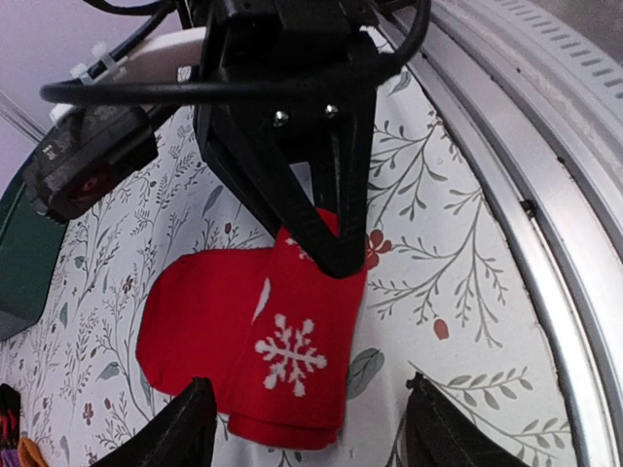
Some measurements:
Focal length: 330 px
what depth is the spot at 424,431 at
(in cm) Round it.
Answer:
8 cm.
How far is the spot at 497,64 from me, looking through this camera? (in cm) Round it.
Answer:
17 cm.
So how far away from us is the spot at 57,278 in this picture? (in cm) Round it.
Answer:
30 cm.
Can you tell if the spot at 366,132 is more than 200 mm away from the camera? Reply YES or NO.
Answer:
NO.
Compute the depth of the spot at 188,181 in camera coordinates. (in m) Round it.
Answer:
0.25 m.
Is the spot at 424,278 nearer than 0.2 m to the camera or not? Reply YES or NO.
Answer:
YES.
